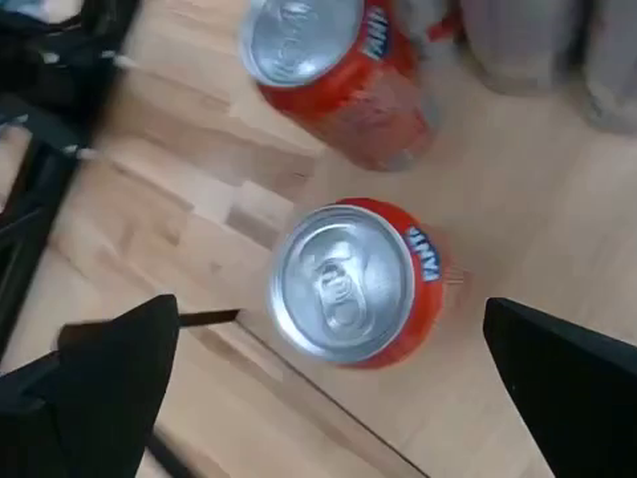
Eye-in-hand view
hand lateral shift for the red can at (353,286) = right: 0.8 cm
